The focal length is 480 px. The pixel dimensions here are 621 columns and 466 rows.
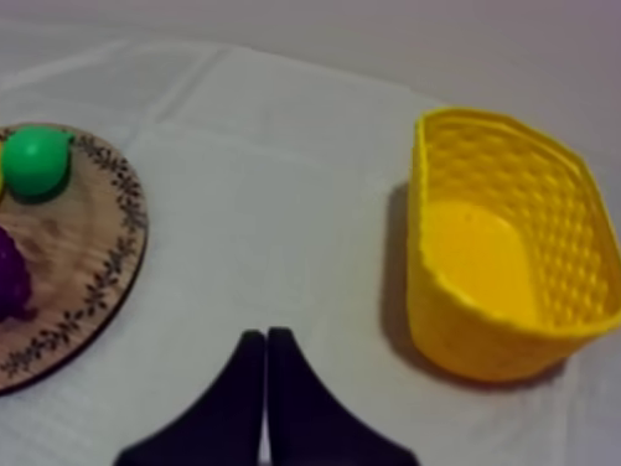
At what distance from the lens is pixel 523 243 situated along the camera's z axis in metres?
0.44

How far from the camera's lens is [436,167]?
0.43m

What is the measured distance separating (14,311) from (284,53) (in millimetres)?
450

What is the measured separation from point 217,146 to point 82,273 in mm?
190

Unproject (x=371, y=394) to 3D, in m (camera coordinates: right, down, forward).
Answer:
(0.044, 0.114, 0.326)

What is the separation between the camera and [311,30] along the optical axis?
570mm

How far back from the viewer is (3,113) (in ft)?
1.49

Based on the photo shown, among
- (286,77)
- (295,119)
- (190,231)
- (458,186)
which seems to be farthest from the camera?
(286,77)

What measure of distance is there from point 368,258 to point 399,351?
88 mm

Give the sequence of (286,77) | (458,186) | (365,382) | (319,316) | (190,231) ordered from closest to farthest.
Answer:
(365,382) < (319,316) < (190,231) < (458,186) < (286,77)

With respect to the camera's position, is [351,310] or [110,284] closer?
[110,284]

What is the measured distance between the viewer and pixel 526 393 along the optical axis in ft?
1.12

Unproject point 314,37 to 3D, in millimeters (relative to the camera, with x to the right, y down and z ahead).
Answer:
(7, -247, 576)

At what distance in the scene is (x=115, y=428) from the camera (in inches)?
10.90

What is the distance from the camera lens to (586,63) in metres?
0.51

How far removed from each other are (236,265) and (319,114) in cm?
22.4

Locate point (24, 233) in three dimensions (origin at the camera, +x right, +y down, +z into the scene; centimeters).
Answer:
(-24.2, 0.0, 35.8)

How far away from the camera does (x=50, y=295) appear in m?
0.32

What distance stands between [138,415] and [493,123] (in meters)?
0.37

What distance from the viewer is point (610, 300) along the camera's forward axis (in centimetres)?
30.7

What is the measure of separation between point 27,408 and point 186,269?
0.534 feet

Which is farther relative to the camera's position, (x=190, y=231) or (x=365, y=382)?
(x=190, y=231)

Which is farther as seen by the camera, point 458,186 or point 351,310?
point 458,186
